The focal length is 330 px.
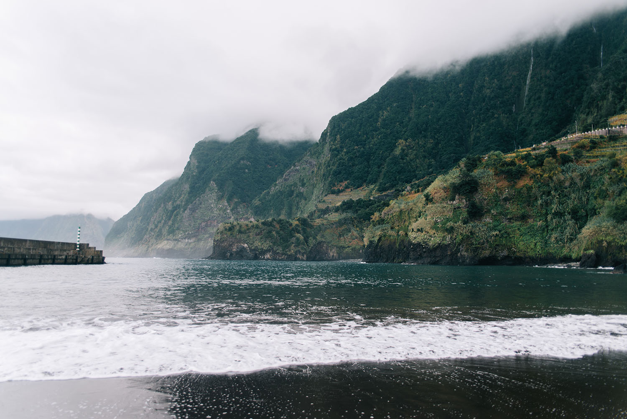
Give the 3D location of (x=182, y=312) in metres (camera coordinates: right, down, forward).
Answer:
(-6.16, 4.82, 15.62)

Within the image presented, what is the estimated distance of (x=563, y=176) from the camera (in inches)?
2549

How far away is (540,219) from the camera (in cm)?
6531

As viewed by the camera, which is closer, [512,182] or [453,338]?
[453,338]

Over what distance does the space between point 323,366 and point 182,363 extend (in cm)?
367

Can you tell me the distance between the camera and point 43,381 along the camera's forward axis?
7.52 metres

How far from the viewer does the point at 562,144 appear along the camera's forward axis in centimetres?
7731

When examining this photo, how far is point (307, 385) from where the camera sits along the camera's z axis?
7270 mm

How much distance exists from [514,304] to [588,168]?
199 ft

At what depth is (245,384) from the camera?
24.0ft

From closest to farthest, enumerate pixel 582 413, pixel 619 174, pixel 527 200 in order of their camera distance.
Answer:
pixel 582 413, pixel 619 174, pixel 527 200

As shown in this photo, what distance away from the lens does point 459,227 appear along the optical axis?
73.7 meters

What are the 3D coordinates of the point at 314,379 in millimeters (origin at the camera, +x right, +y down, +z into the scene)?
(14, 3875, 7594)

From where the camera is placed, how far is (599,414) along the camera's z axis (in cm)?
602

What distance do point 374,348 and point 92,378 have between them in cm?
733

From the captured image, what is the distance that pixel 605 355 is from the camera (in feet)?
31.4

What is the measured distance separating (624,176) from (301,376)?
2792 inches

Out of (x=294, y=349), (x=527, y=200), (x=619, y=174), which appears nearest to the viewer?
(x=294, y=349)

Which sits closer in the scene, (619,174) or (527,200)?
(619,174)

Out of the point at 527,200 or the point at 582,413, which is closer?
the point at 582,413

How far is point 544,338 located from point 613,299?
1307 cm

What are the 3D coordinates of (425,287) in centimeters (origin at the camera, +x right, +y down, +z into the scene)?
(907, 629, 2695)

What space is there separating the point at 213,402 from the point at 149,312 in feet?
36.4
